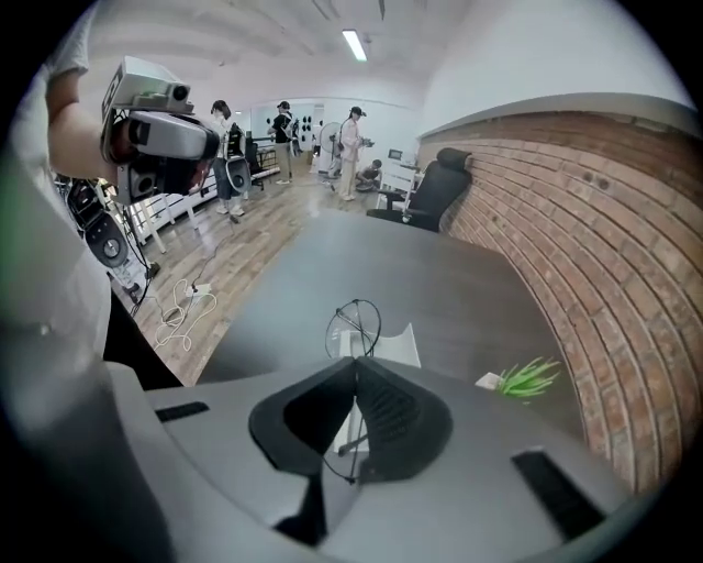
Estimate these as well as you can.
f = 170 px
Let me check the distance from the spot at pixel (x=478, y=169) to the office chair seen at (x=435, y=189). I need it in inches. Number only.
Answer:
15.7
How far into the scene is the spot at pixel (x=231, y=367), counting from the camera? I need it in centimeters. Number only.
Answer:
19.0
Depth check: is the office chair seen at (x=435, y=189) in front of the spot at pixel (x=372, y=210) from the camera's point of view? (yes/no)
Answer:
Yes
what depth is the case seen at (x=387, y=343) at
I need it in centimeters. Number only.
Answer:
25.6
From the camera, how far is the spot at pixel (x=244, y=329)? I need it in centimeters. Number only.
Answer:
23.7
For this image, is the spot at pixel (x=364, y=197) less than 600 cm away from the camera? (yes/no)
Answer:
Yes
